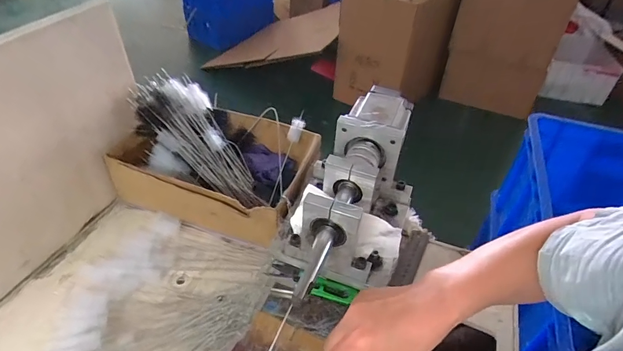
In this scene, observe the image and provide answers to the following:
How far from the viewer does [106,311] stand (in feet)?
1.476

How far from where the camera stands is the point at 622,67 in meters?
2.148

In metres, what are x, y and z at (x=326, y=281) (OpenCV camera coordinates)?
(0.018, 0.130, 0.458)

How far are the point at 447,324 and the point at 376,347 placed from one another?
66 millimetres

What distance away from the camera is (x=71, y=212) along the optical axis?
1.790ft

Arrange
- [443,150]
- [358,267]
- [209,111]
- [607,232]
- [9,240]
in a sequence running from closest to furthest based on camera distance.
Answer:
1. [607,232]
2. [358,267]
3. [9,240]
4. [209,111]
5. [443,150]

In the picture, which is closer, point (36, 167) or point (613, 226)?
point (613, 226)

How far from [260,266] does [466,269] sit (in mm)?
285

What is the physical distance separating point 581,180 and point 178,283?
0.865 metres

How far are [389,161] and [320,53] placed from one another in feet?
6.004

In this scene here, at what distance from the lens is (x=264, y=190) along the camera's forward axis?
57.9 cm

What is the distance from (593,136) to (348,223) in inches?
28.74

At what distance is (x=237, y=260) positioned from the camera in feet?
1.758

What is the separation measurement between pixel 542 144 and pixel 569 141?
0.055m

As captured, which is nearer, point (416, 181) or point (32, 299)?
point (32, 299)

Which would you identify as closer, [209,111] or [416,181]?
[209,111]

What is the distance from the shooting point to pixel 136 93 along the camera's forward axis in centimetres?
58.6

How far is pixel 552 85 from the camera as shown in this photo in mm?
2308

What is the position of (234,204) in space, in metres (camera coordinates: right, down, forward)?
(-0.102, 0.038, 0.495)

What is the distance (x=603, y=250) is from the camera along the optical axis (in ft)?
0.921

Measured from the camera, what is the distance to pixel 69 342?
1.342ft

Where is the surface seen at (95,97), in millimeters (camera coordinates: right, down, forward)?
(-292, -106, 507)

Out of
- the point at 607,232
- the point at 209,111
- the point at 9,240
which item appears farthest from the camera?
the point at 209,111
